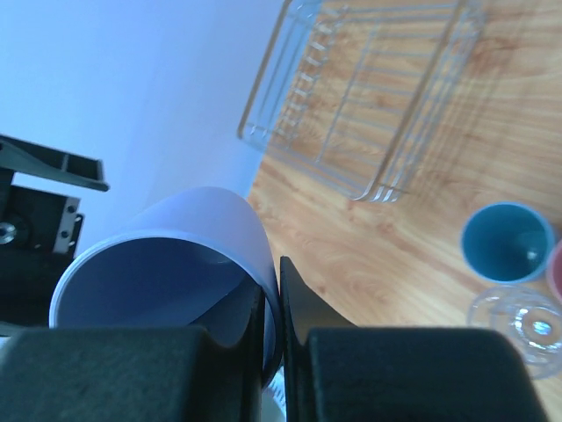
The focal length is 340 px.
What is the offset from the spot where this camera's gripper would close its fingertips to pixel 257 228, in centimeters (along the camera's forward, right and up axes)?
(0.9, -0.8, 1.2)

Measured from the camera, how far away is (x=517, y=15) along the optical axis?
1.441ft

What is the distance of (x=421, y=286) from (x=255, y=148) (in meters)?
0.530

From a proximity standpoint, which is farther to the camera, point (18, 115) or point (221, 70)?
point (221, 70)

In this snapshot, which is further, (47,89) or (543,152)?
(47,89)

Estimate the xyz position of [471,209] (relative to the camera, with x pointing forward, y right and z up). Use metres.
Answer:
(0.445, 0.257, 0.000)

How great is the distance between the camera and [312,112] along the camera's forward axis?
73.2cm

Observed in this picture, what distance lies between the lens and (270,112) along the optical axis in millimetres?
852

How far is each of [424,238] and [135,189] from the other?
2.057ft

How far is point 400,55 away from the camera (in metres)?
0.574

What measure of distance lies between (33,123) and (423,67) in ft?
2.321

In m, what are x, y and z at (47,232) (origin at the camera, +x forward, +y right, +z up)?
(0.257, -0.175, -0.018)

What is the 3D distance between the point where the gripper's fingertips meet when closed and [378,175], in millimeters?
325

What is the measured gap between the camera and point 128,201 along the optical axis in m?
0.794

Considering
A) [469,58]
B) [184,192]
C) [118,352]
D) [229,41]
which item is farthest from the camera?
[229,41]

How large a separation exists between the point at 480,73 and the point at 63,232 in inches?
20.97

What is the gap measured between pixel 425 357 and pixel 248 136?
2.861ft

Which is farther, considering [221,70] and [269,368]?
[221,70]

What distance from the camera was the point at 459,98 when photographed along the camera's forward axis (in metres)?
0.482

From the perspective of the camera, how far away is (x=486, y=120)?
44.9cm

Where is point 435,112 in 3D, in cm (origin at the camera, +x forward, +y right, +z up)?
(50.7, 23.9, 14.5)

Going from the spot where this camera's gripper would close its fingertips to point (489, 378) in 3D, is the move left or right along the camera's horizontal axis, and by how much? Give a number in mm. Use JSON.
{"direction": "right", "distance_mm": 20}

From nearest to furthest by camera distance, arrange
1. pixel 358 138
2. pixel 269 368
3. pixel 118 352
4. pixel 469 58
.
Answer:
pixel 118 352
pixel 269 368
pixel 469 58
pixel 358 138

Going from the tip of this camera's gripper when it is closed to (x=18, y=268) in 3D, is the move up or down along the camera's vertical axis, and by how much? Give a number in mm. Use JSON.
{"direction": "down", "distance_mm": 22}

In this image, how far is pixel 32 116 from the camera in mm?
634

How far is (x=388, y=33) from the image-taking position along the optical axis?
603 millimetres

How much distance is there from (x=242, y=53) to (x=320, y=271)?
1.734ft
